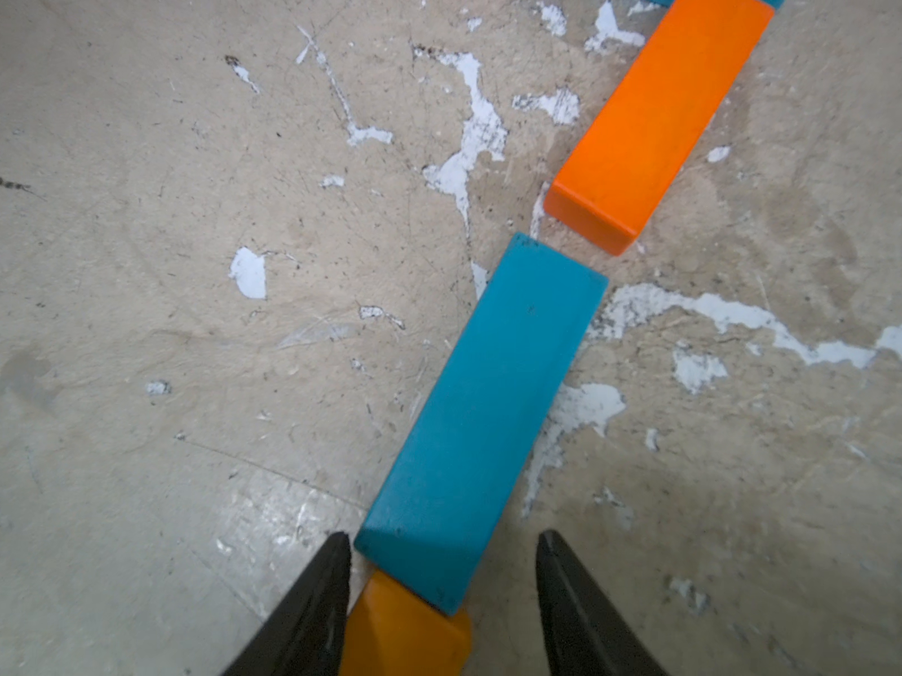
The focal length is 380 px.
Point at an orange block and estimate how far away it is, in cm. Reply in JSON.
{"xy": [619, 172], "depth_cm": 11.1}
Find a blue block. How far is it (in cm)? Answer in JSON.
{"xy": [434, 512], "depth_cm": 9.4}
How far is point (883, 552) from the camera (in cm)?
10.3
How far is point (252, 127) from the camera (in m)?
0.135
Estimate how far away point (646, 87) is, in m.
0.116
